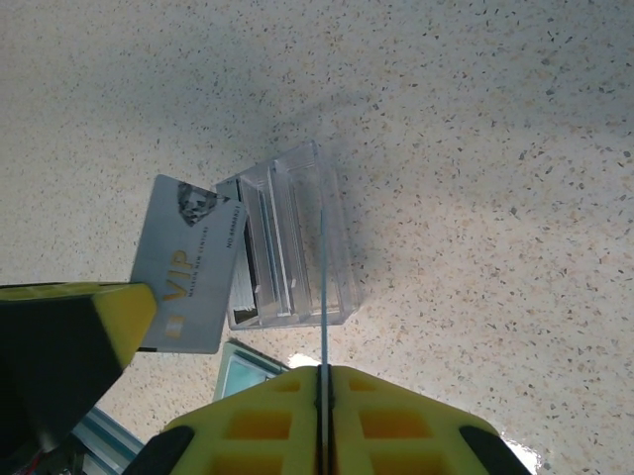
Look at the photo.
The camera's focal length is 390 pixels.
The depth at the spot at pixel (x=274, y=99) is 30 cm.
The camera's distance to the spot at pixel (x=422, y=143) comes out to 25 cm.
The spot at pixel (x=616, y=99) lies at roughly 20 cm from the camera.
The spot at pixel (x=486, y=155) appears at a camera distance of 23 cm.
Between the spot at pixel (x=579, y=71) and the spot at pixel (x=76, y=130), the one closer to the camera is the spot at pixel (x=579, y=71).
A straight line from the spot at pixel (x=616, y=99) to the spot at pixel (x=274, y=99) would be 22 cm long.
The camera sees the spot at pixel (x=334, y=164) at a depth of 28 cm.
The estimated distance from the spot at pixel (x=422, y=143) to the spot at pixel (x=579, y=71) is 9 cm.
